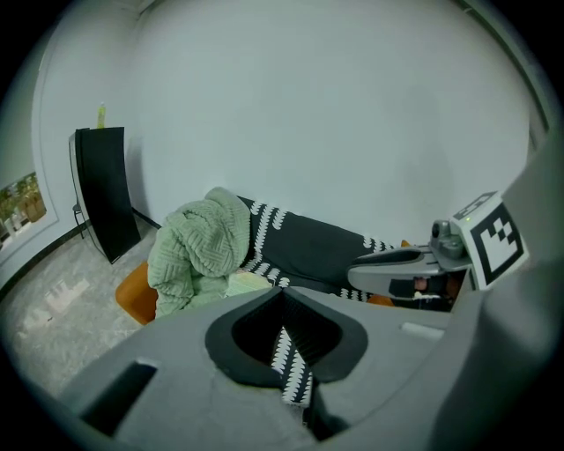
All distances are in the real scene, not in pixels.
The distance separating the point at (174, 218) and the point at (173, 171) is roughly 639 millimeters.
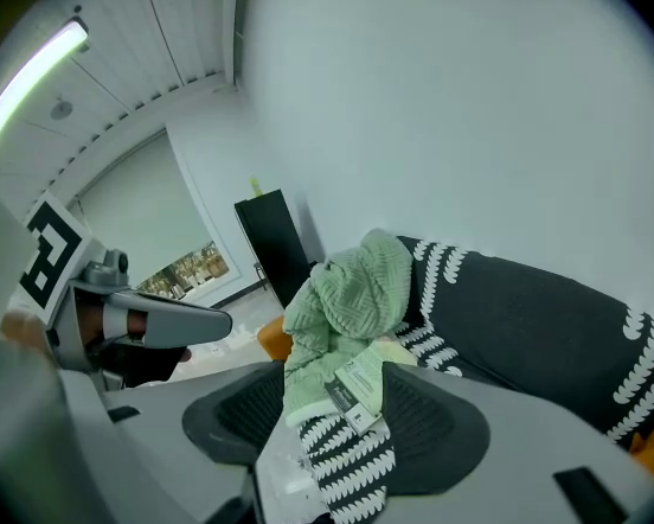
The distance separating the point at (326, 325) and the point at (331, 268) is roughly 198 millimeters.
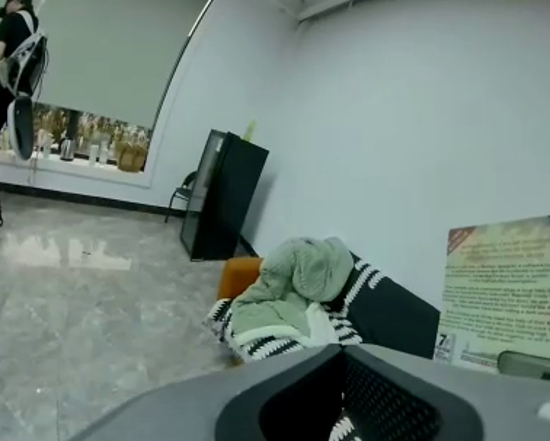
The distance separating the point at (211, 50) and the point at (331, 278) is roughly 2600 millimeters.
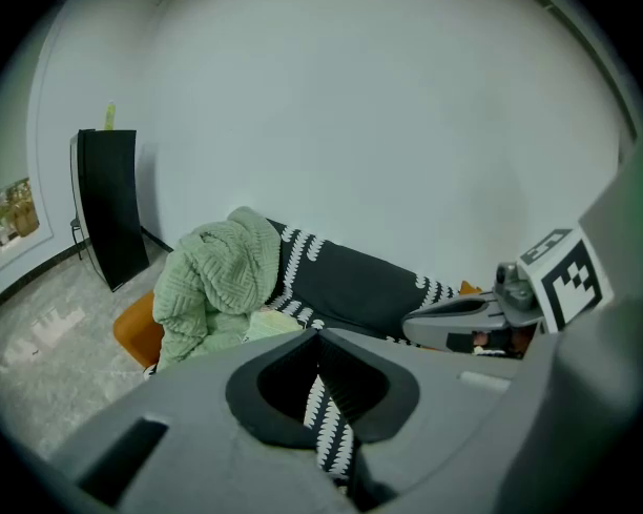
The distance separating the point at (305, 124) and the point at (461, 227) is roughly 746 millimeters.
